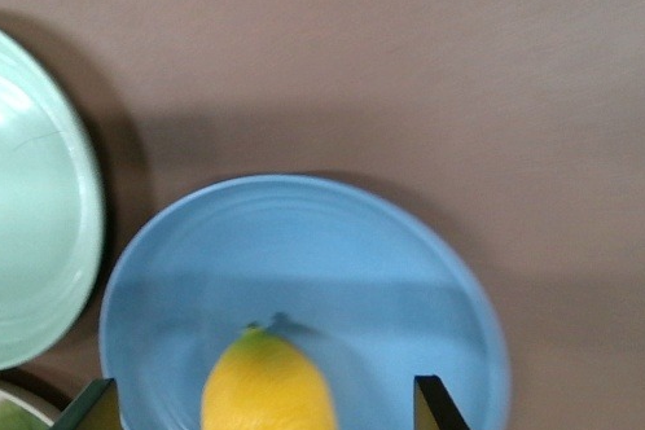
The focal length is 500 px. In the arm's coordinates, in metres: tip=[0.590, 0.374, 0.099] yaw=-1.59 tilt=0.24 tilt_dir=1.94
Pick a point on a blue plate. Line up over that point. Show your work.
Blue plate: pixel (307, 257)
Where the gripper would land: (316, 288)
Offset right in the picture ≈ -0.004 m
Offset up in the picture ≈ 0.016 m
Picture right, in the arm's axes = (cos(yaw), sin(yaw)) = (cos(-1.59), sin(-1.59)) = (-0.019, -1.000)
Picture up, in the arm's axes = (-sin(yaw), cos(yaw)) = (1.000, -0.019)
Move = offset right · picture right + offset up · picture up = -0.004 · (-0.019, -1.000) + 0.016 · (1.000, -0.019) = (0.016, 0.004) m
Goal = tip + move = (0.590, 0.374) + (0.016, 0.004) = (0.606, 0.378) m
Length of the move = √(0.016² + 0.004²) = 0.016 m
Already lined up (within 0.02 m)? 0.016 < 0.02, so yes
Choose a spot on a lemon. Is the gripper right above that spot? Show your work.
Lemon: pixel (267, 420)
Where the gripper would land: (316, 288)
Offset right in the picture ≈ -0.012 m
Offset up in the picture ≈ -0.042 m
Picture right, in the arm's axes = (cos(yaw), sin(yaw)) = (cos(-1.59), sin(-1.59)) = (-0.019, -1.000)
Picture up, in the arm's axes = (-sin(yaw), cos(yaw)) = (1.000, -0.019)
Move = offset right · picture right + offset up · picture up = -0.012 · (-0.019, -1.000) + (-0.042) · (1.000, -0.019) = (-0.042, 0.013) m
Goal = tip + move = (0.590, 0.374) + (-0.042, 0.013) = (0.548, 0.387) m
Length of the move = √((-0.042)² + 0.013²) = 0.044 m
Lined up (within 0.02 m)? 0.044 ≥ 0.02, so no
